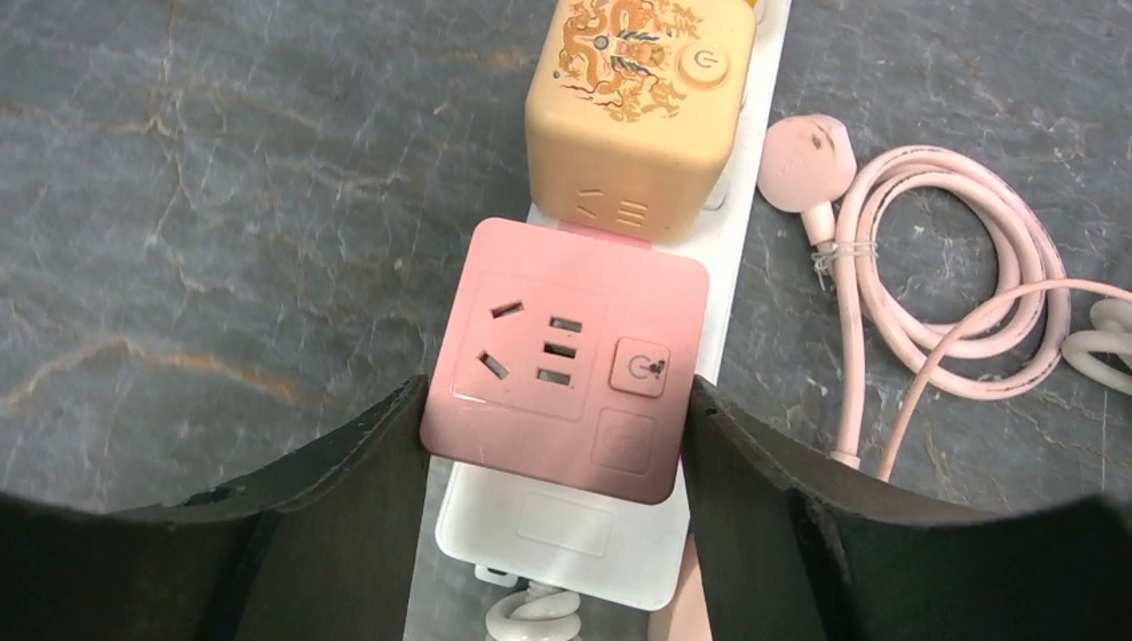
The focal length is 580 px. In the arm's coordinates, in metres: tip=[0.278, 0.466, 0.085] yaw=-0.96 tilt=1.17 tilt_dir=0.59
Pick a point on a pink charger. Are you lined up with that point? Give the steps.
Pink charger: at (555, 406)
Where the gripper would land if it went straight down: (556, 387)
Error right in the picture ~ -0.001 m
Error up in the picture ~ -0.007 m
Picture right, in the arm's axes = (cos(yaw), sin(yaw)) = (cos(-0.96), sin(-0.96)) = (0.574, -0.819)
Picture up, in the arm's axes = (-sin(yaw), cos(yaw)) = (0.819, 0.574)
Move = error right * picture right + error up * picture up = -0.001 * (0.574, -0.819) + (-0.007) * (0.819, 0.574) = (-0.006, -0.003) m
New position = tip + move = (0.278, 0.466) + (-0.006, -0.003) = (0.272, 0.463) m
Length of the move = sqrt((-0.006)**2 + (-0.003)**2) = 0.007 m
Lined up (within 0.02 m)? 0.007 < 0.02, so yes
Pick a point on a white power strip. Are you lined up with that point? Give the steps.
White power strip: at (555, 534)
Where the gripper would land if it went straight down: (556, 387)
Error right in the picture ~ 0.002 m
Error up in the picture ~ -0.039 m
Picture right, in the arm's axes = (cos(yaw), sin(yaw)) = (cos(-0.96), sin(-0.96)) = (0.574, -0.819)
Picture up, in the arm's axes = (-sin(yaw), cos(yaw)) = (0.819, 0.574)
Move = error right * picture right + error up * picture up = 0.002 * (0.574, -0.819) + (-0.039) * (0.819, 0.574) = (-0.031, -0.024) m
New position = tip + move = (0.278, 0.466) + (-0.031, -0.024) = (0.247, 0.442) m
Length of the move = sqrt((-0.031)**2 + (-0.024)**2) = 0.039 m
Lined up (within 0.02 m)? 0.039 >= 0.02, so no
